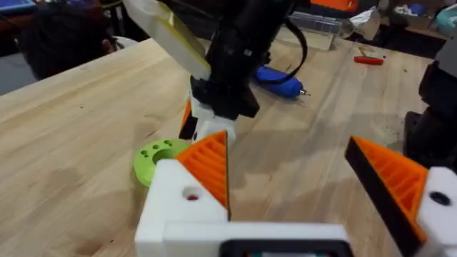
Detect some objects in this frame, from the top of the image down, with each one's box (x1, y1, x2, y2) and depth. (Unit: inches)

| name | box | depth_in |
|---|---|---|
| blue electric screwdriver | [256, 66, 311, 99] | 21.0 |
| green plastic ring | [134, 139, 189, 187] | 14.4 |

